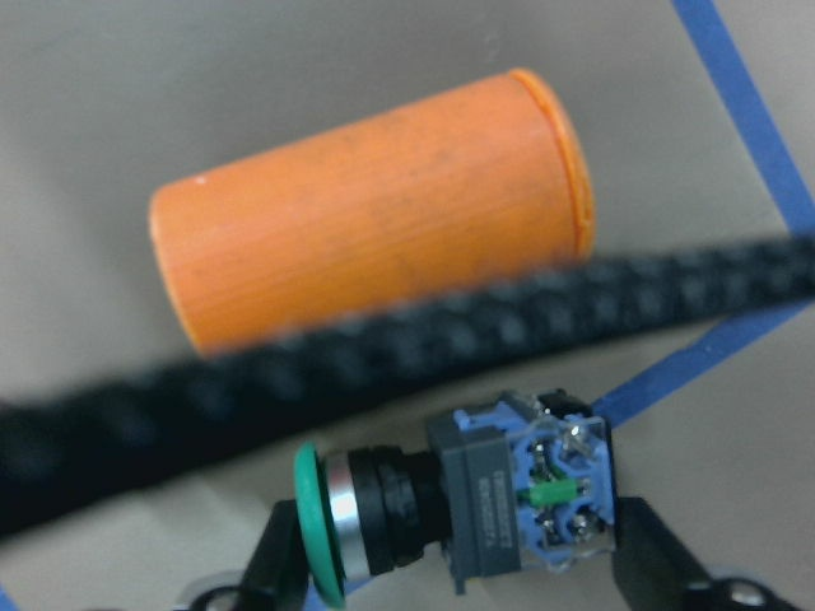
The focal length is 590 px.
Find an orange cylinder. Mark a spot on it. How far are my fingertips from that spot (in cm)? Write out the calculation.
Where the fingertips would meet: at (456, 519), depth ≈ 16.0 cm
Orange cylinder: at (456, 190), depth ≈ 10.9 cm
Ahead = object depth - fingertip depth = 10.9 - 16.0 = -5.1 cm
Right of the fingertips ≈ -0.4 cm
Down from the fingertips ≈ -7.9 cm
Straight-line distance = sqrt(ahead^2 + right^2 + down^2) = sqrt((-5.1)^2 + (-0.4)^2 + (-7.9)^2) = 9.4 cm
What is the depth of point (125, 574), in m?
0.16
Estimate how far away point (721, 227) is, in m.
0.16
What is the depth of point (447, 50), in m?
0.15
